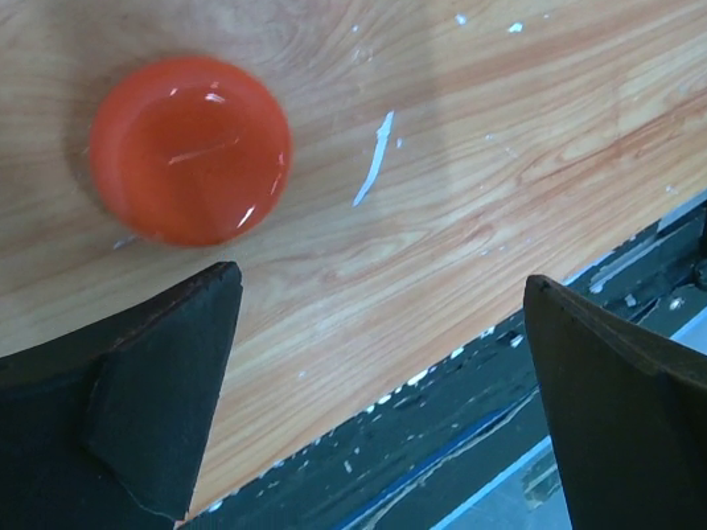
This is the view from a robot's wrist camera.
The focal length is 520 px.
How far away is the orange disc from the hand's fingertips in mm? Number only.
62

